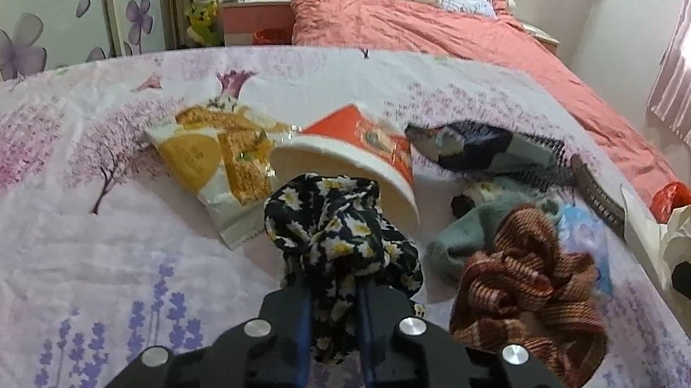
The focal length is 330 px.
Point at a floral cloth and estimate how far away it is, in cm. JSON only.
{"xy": [329, 227], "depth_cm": 10.1}
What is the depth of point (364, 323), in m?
0.079
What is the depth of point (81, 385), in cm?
10.4
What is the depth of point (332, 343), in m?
0.102
